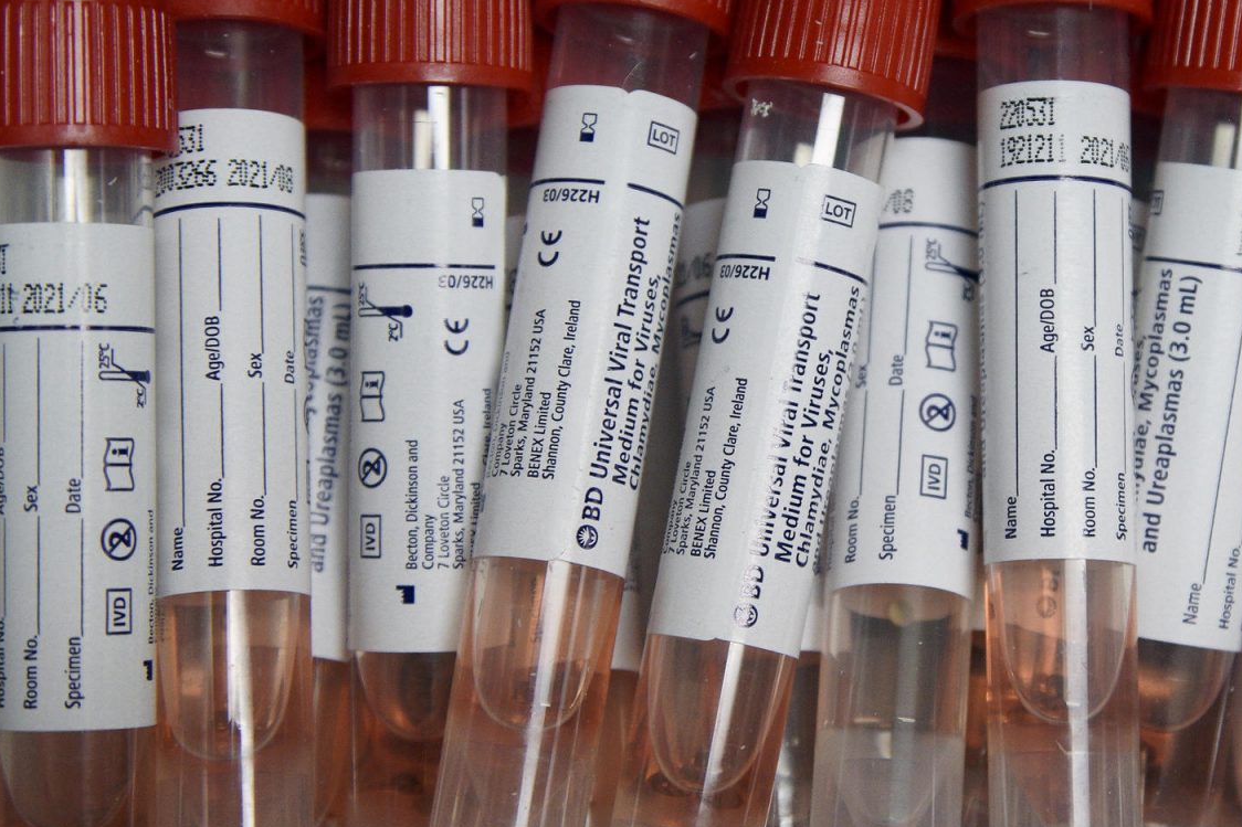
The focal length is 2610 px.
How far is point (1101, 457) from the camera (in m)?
0.26
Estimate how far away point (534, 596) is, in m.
0.26
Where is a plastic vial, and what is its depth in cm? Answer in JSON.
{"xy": [95, 490], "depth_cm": 24.9}
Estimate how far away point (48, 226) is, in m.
0.25
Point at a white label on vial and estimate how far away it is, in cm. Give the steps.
Position in the image: (72, 478)
Opposite edges: (67, 223), (72, 728)
Apparent size = √((72 − 67)² + (728 − 223)²) = 505 px
Real size ≈ 4.8 cm
Depth = focal length × real size / apparent size = 2610 × 4.8 / 505 = 24.8 cm
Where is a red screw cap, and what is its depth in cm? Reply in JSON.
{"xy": [837, 18], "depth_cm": 25.9}
